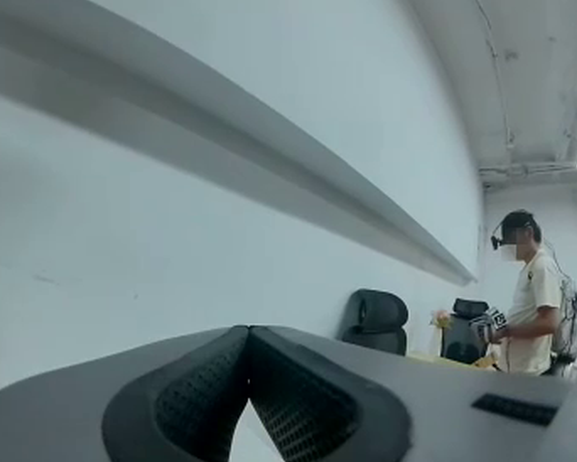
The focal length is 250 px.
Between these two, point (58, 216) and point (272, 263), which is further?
point (272, 263)

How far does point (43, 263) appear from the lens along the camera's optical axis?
1.078ft

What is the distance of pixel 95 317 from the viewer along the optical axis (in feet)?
1.323

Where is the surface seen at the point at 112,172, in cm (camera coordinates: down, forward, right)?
(-10.5, 40.0, -33.1)

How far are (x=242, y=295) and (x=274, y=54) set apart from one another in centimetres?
58.0

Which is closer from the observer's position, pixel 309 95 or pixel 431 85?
pixel 309 95

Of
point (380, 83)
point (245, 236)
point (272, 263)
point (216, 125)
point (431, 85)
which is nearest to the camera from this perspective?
point (216, 125)

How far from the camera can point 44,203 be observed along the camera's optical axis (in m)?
0.321

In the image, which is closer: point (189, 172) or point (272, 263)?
point (189, 172)

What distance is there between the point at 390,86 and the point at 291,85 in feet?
1.873

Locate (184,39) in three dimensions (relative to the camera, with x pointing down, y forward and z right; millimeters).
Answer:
(-318, 328, -164)

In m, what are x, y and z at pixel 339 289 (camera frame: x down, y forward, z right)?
(0.218, 0.959, 0.194)

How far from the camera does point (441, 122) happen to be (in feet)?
4.491

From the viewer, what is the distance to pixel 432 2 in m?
1.294

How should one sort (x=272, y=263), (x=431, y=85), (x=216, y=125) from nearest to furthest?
1. (x=216, y=125)
2. (x=272, y=263)
3. (x=431, y=85)

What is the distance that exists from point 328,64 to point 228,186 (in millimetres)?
416

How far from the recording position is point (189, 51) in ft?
1.109

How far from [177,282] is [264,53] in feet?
1.725

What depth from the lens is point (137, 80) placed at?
15.84 inches

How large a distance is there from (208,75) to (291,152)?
12.60 inches

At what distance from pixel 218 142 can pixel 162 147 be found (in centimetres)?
13.7

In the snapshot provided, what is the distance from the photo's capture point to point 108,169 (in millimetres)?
395

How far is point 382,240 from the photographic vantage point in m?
1.168
